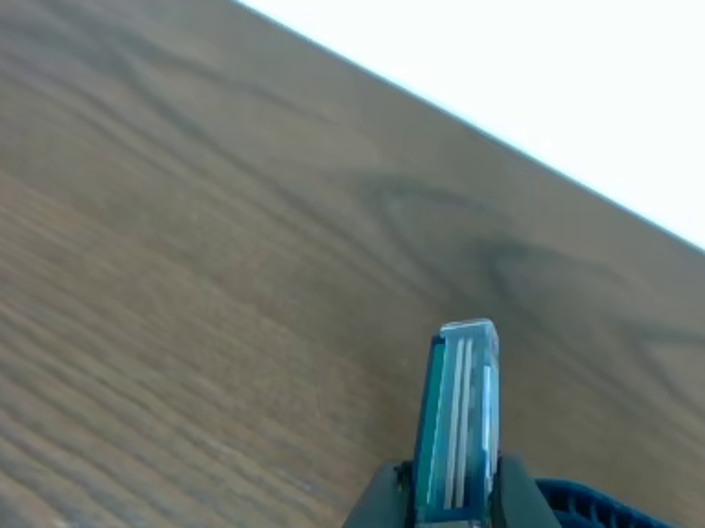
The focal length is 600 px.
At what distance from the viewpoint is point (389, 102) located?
0.436 metres

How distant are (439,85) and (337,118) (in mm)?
77

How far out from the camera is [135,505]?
0.933 ft

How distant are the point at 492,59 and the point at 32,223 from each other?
0.948 ft

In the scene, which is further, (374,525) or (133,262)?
(133,262)

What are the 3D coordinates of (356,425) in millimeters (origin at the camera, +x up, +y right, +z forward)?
(-85, 3, 315)

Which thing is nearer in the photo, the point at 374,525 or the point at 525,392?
the point at 374,525

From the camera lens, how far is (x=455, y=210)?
395 millimetres

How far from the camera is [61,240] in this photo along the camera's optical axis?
13.63 inches

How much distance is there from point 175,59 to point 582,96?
272mm

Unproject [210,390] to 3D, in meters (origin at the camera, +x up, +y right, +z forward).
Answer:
(-0.065, -0.070, 0.315)

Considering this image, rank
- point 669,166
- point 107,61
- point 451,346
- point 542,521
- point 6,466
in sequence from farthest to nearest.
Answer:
point 107,61, point 669,166, point 6,466, point 451,346, point 542,521

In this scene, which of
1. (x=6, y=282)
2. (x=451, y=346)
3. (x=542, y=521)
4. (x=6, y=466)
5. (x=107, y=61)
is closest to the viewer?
(x=542, y=521)

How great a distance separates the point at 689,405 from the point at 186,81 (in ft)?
1.268

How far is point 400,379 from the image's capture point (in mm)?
330

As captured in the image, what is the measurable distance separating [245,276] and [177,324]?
0.148ft

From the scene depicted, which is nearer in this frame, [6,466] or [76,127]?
[6,466]

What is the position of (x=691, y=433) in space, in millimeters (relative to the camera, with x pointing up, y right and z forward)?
(-104, 207, 337)

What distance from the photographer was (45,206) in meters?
0.355

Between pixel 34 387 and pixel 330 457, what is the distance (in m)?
0.145

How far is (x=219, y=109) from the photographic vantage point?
0.408 meters

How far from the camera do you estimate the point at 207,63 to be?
426mm

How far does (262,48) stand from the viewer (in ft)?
1.449
